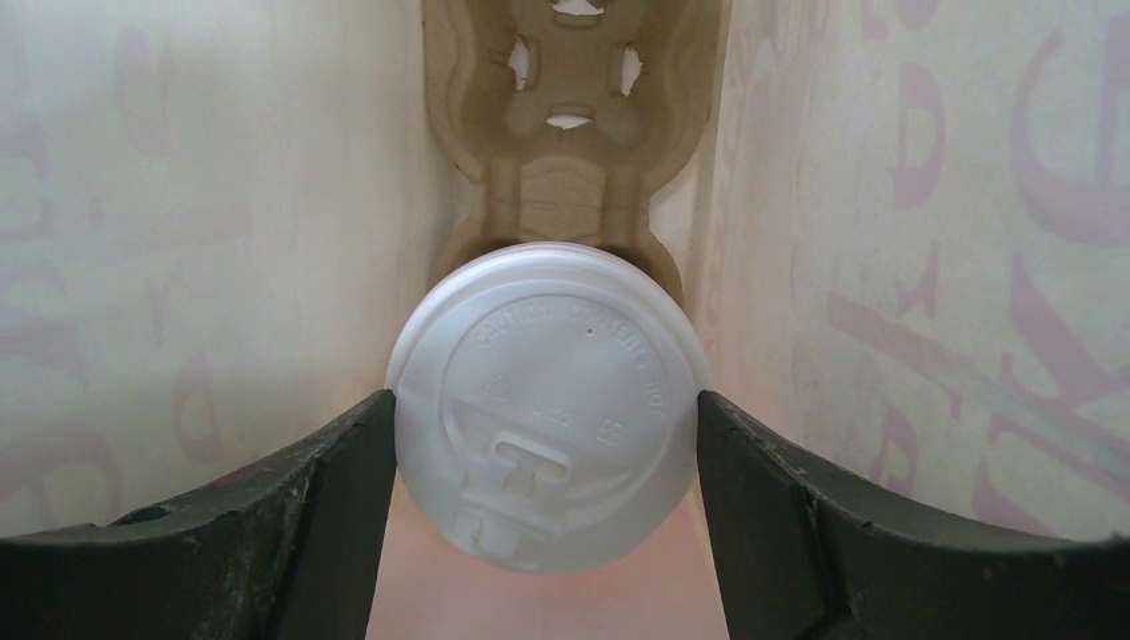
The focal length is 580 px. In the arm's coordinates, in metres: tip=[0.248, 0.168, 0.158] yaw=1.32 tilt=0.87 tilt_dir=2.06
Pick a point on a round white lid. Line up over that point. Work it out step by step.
Round white lid: at (547, 380)
Going straight down, the gripper lands at: (550, 403)
Error right in the image: about -0.004 m
Error up in the image: about 0.009 m
Image right, in the arm's axes = (cos(yaw), sin(yaw)) = (cos(1.32), sin(1.32)) = (0.248, 0.969)
Image up, in the arm's axes = (-sin(yaw), cos(yaw)) = (-0.969, 0.248)
Move = error right * image right + error up * image up = -0.004 * (0.248, 0.969) + 0.009 * (-0.969, 0.248) = (-0.010, -0.002) m
Goal = tip + move = (0.248, 0.168) + (-0.010, -0.002) = (0.238, 0.166) m
Length of the move = sqrt((-0.010)^2 + (-0.002)^2) = 0.010 m
Lined up before moving (within 0.02 m)? 0.010 < 0.02, so yes
